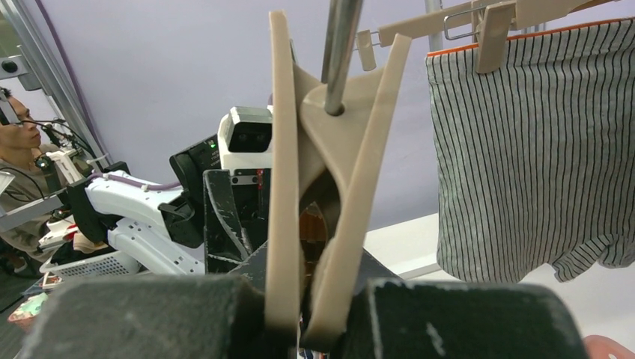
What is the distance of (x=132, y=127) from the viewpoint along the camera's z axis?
0.744m

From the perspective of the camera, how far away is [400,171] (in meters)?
0.838

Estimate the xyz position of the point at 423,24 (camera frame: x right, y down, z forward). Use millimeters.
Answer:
(153, -223, 457)

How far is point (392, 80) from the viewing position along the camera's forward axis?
89 millimetres

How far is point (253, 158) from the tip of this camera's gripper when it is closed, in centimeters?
18.6

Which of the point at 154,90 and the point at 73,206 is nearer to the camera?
the point at 73,206

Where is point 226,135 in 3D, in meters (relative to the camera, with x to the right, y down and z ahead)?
(-0.087, -0.044, 0.313)

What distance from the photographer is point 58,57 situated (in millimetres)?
671

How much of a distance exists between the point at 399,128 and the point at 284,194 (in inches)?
30.08

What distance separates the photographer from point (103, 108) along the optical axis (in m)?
0.724

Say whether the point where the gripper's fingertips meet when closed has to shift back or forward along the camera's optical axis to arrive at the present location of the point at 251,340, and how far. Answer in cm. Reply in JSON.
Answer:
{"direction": "back", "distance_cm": 11.3}

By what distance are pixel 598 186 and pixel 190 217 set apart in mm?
428

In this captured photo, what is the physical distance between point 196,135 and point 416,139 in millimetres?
534

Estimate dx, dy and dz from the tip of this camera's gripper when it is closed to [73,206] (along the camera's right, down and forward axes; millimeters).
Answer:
(-390, 25, 367)

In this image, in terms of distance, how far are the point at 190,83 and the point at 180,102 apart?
1.93 inches

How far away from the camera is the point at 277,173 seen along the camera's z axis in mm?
74

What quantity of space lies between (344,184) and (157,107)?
0.767m

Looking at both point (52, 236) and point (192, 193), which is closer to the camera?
point (192, 193)

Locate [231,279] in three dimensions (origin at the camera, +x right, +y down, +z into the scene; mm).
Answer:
(-9, 10, 34)

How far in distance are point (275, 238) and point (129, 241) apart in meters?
0.563

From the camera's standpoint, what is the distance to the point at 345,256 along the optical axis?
66 mm

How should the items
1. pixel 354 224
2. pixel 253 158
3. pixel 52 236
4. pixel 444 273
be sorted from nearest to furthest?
pixel 354 224, pixel 253 158, pixel 444 273, pixel 52 236

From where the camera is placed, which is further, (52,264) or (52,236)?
(52,236)

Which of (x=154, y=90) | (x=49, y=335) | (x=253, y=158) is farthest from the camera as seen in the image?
(x=154, y=90)

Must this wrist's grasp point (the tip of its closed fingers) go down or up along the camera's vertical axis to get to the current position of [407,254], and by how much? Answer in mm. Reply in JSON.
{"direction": "down", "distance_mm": 146}

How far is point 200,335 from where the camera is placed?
0.100 ft

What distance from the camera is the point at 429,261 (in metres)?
0.649
